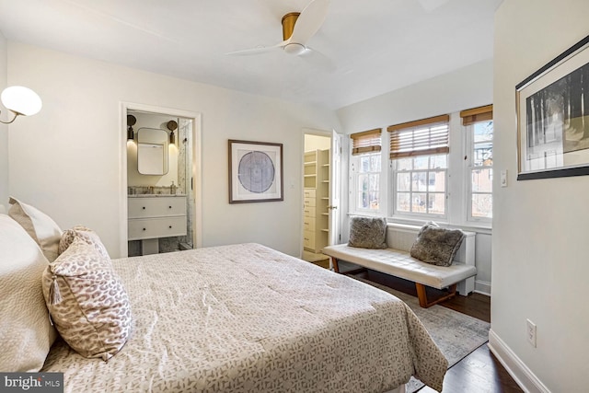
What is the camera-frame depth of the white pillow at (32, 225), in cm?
132.3
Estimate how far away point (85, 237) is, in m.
1.32
